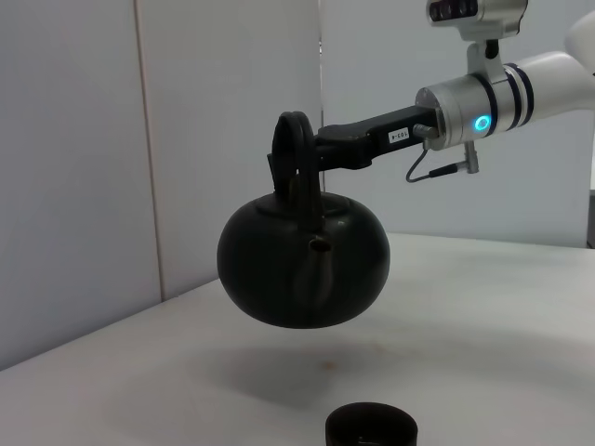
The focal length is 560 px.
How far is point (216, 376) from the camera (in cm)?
45.3
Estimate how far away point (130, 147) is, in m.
0.589
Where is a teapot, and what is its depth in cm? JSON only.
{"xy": [304, 251], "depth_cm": 36.0}
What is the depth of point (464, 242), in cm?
85.6
